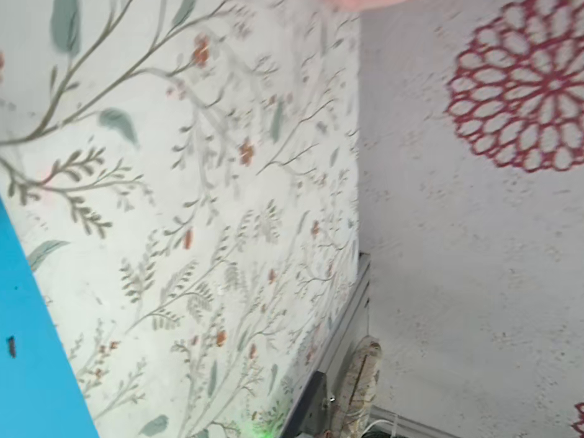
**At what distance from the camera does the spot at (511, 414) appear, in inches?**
approximately 27.4 in

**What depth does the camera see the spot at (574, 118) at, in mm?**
approximately 526 mm

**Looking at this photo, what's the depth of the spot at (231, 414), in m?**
approximately 0.299 m

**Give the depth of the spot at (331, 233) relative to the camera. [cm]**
approximately 47.5 cm

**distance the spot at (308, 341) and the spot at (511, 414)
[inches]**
approximately 15.7 in

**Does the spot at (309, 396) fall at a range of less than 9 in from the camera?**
nope

